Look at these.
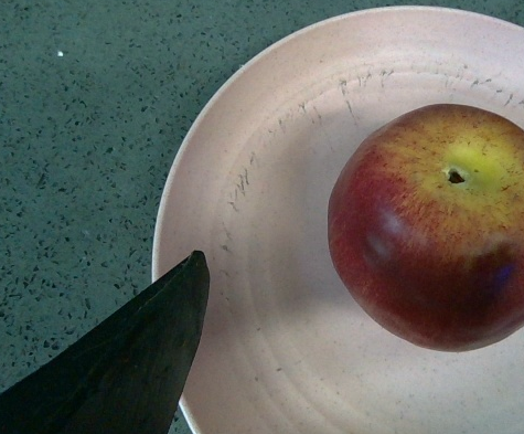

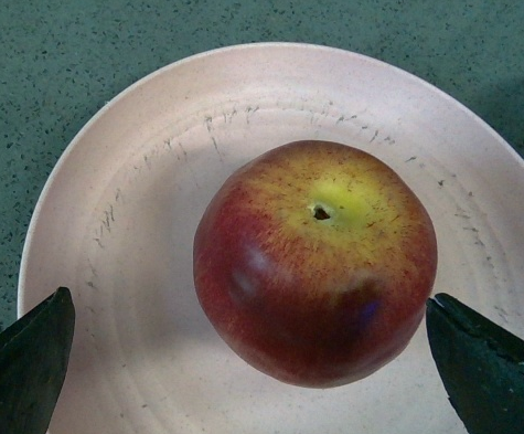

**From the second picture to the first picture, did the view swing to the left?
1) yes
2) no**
1) yes

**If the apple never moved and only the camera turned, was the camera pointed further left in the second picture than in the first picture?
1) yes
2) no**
2) no

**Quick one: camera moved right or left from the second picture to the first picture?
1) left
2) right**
1) left

